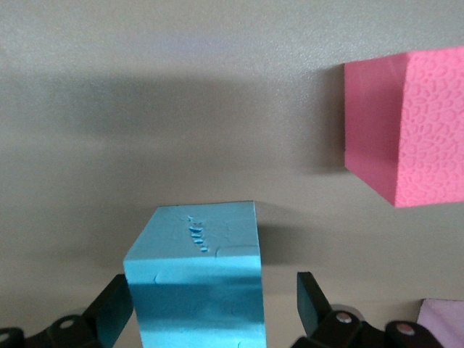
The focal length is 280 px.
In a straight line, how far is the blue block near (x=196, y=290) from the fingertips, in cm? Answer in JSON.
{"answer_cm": 4.1}
